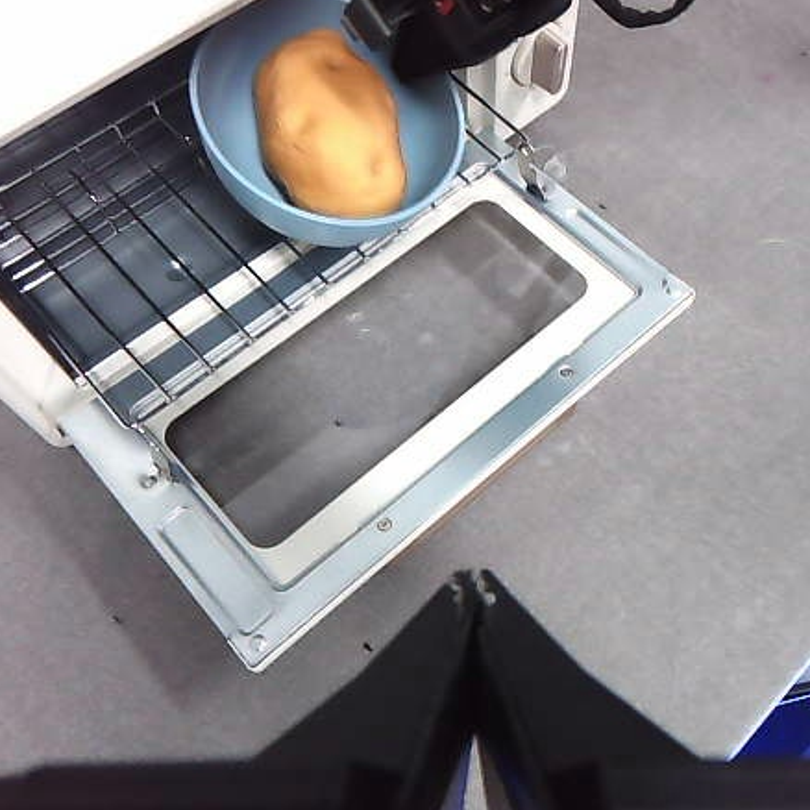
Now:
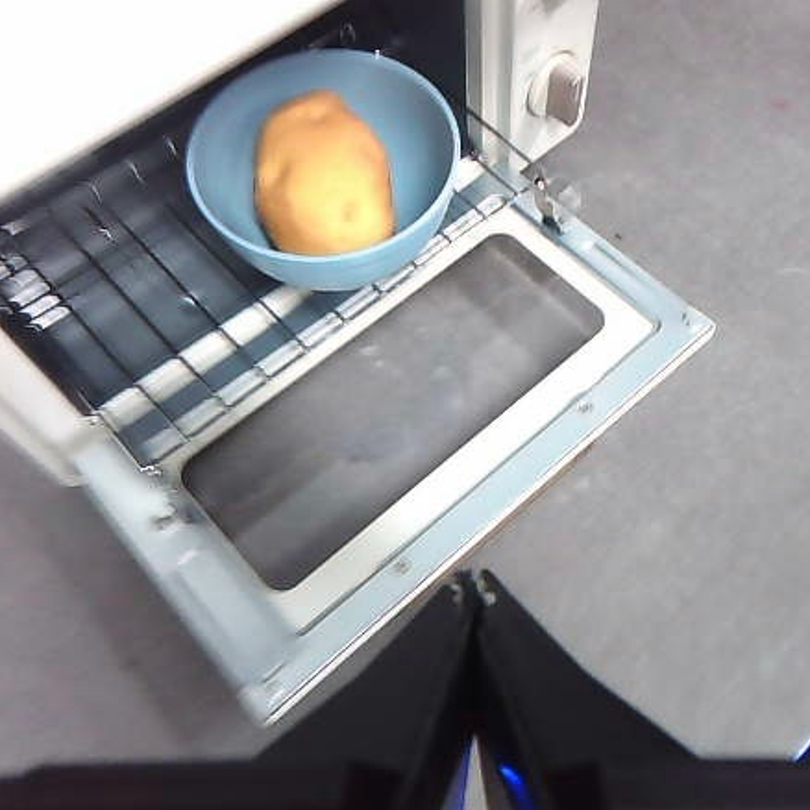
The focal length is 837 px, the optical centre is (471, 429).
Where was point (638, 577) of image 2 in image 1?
[618, 538]
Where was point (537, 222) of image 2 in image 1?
[521, 190]
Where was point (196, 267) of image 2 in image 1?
[182, 232]
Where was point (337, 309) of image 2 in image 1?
[323, 274]
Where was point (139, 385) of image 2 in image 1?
[126, 348]
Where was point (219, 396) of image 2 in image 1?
[204, 358]
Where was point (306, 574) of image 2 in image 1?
[290, 531]
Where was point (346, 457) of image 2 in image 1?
[332, 421]
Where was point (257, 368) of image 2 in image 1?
[243, 332]
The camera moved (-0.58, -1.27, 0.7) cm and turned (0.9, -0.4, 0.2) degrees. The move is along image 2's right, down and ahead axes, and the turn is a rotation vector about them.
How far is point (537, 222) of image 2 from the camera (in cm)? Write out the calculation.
In image 1: (521, 190)
Lens distortion: small
Corrected for the turn = (521, 190) rotated by (-0.9, 0.4, -0.2) degrees = (526, 204)
Disparity in y = 204 - 222 = -18 px
Pixels from centre = 204 - 429 = -225 px
Depth = (focal length * move down - pixels from centre * move ahead) / disparity = (837 * (-1.27) - (-225) * 0.7) / (-18) = (-1062.99 - (-157.5)) / (-18) = -905.49 / (-18) = 50.3 cm
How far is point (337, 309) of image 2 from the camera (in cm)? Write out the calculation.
In image 1: (323, 274)
Lens distortion: small
Corrected for the turn = (323, 274) rotated by (-0.9, 0.4, -0.2) degrees = (329, 288)
Disparity in y = 288 - 309 = -21 px
Pixels from centre = 288 - 429 = -141 px
Depth = (focal length * move down - pixels from centre * move ahead) / disparity = (837 * (-1.27) - (-141) * 0.7) / (-21) = (-1062.99 - (-98.7)) / (-21) = -964.29 / (-21) = 45.9 cm
